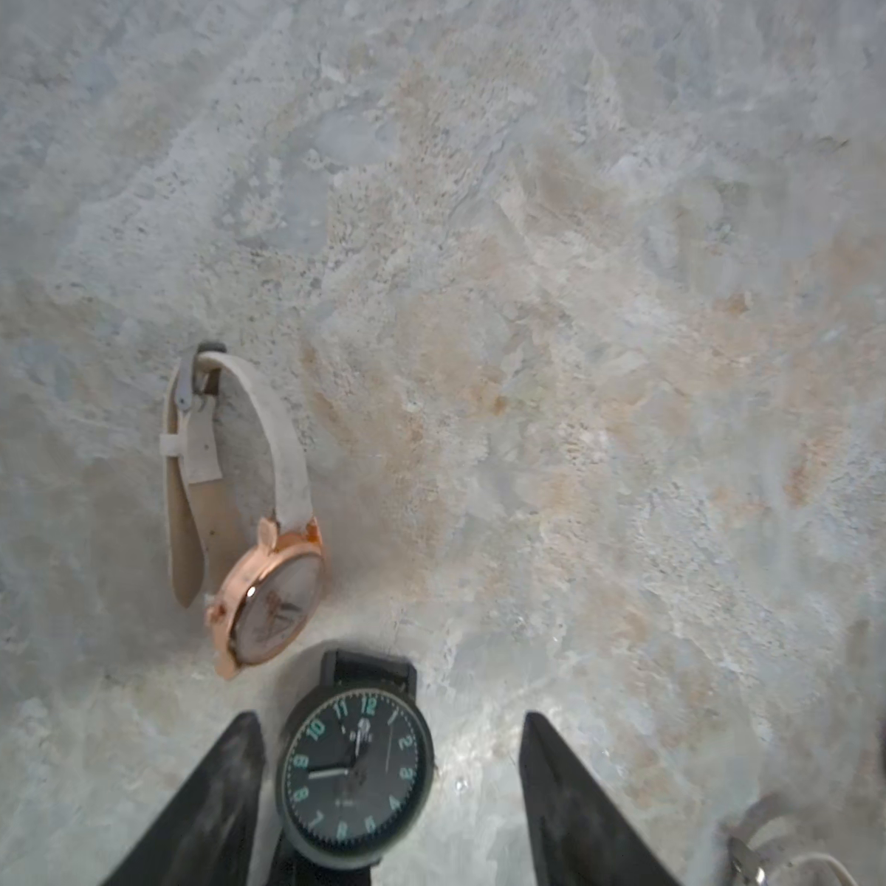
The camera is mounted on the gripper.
Which vertical edge of the frame is the closest one to the watch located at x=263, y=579, left or right?

left

Would the watch get closer to the centre if the camera's view shifted left?

yes

